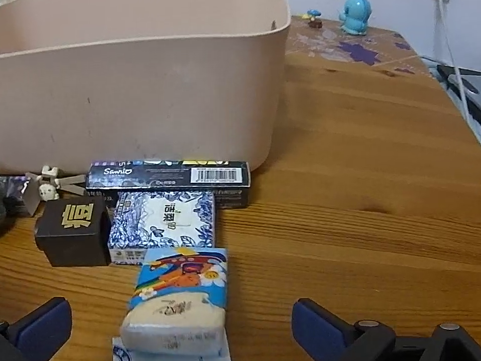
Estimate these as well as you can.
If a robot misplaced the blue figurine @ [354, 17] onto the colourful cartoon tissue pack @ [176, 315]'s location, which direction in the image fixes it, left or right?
Right.

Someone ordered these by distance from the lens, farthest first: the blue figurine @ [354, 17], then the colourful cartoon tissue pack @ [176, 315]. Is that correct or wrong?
Correct.

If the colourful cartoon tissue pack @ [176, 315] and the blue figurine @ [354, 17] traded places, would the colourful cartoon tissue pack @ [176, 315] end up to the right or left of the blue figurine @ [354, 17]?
Right.

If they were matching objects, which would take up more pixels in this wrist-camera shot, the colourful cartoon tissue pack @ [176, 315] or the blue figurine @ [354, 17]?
The colourful cartoon tissue pack.

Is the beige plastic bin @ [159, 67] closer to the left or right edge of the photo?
Left.

